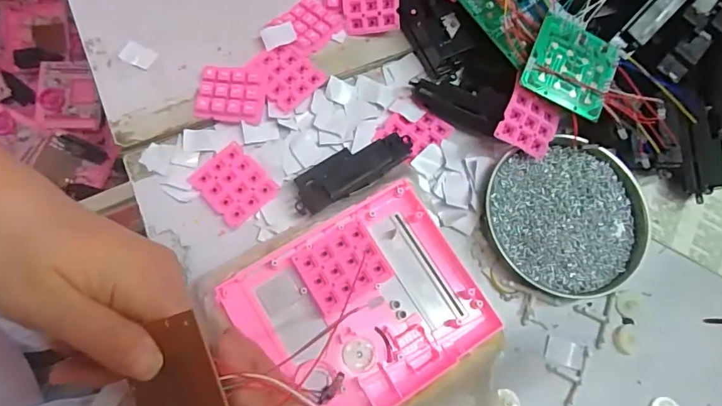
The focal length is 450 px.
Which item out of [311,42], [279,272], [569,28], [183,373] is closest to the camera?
[183,373]

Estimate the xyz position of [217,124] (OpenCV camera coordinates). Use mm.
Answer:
(-125, -68, 391)

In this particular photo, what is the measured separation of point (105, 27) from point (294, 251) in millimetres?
275

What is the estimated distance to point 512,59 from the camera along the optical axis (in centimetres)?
37.8

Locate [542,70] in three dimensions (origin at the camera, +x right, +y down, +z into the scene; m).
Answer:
(0.145, -0.106, 0.364)

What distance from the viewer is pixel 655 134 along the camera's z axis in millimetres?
382

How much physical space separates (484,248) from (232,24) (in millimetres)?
303

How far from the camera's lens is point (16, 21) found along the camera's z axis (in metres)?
1.031

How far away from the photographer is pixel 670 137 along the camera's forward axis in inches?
15.35

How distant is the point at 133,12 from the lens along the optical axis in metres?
0.412

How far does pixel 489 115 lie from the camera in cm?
39.2

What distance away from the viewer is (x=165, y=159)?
0.378 meters

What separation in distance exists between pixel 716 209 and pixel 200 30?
1.629 ft

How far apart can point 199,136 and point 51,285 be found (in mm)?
217

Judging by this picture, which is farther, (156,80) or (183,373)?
(156,80)

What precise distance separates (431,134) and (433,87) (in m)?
0.041

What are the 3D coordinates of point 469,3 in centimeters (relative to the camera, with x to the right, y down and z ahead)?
(9.1, -16.9, 38.3)

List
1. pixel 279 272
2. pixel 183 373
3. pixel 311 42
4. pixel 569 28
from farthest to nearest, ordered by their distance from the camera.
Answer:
pixel 311 42
pixel 569 28
pixel 279 272
pixel 183 373

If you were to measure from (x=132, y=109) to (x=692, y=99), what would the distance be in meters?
0.478

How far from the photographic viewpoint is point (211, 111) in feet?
1.242

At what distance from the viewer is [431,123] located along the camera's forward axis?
40.6cm

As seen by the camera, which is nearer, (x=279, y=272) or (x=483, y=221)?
(x=279, y=272)

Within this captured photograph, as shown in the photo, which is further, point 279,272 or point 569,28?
point 569,28
